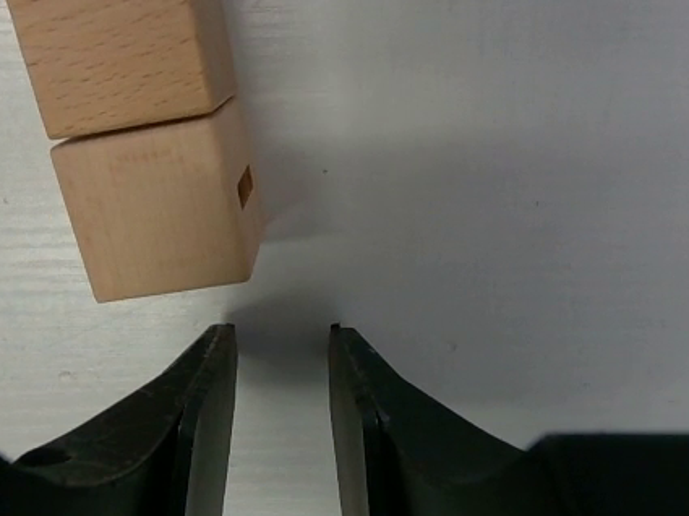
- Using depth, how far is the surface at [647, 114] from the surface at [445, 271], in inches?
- 2.0 inches
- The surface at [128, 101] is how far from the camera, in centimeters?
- 10.0 centimeters
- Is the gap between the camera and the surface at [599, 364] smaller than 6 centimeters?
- nope
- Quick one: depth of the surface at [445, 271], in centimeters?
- 14.5 centimeters
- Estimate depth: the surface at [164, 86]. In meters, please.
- 0.099 meters
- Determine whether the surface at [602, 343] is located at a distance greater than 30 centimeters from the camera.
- nope
